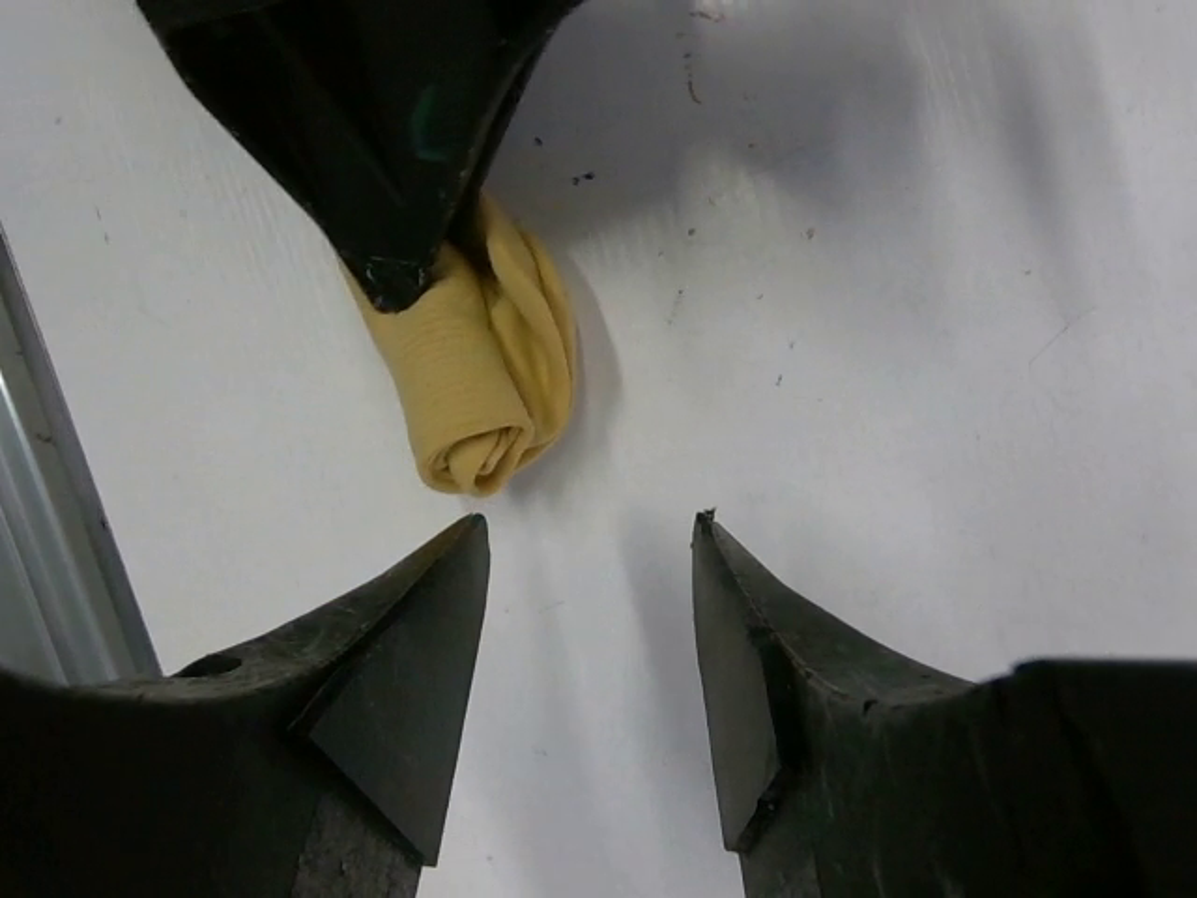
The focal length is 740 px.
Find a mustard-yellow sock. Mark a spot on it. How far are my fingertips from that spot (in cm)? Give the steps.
Where the fingertips would meet: pixel (587, 536), depth ~ 14.9 cm
Mustard-yellow sock: pixel (479, 356), depth ~ 18.3 cm
Forward = object depth - fingertip depth = 18.3 - 14.9 = 3.4 cm
Right of the fingertips ~ -2.8 cm
Down from the fingertips ~ -4.1 cm
Distance = sqrt(forward**2 + right**2 + down**2) = sqrt(3.4**2 + (-2.8)**2 + (-4.1)**2) = 6.0 cm
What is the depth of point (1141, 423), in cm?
19.0
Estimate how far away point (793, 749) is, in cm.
6.5
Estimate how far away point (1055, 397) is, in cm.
19.2
